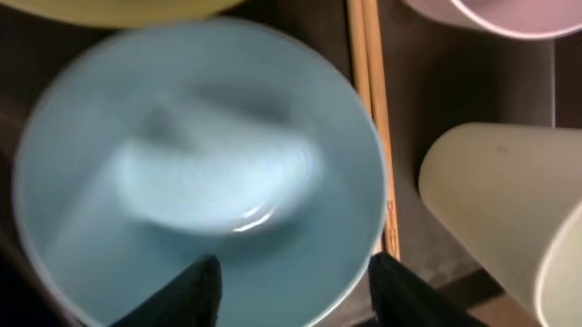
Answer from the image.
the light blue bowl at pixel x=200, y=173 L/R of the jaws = left
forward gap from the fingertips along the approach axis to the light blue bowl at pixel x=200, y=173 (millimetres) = 56
